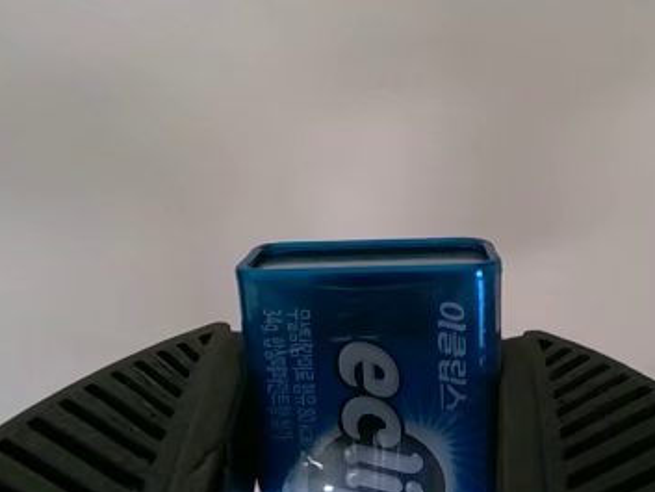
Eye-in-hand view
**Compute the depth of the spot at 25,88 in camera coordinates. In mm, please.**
It's about 234 millimetres away.

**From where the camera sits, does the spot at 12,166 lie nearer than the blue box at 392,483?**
No.

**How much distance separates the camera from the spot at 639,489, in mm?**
The camera is 79 millimetres from the spot at 639,489.

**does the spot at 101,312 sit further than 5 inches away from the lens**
Yes.

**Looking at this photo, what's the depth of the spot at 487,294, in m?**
About 0.107 metres from the camera.

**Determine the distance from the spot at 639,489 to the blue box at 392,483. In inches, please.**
Roughly 1.7 inches.

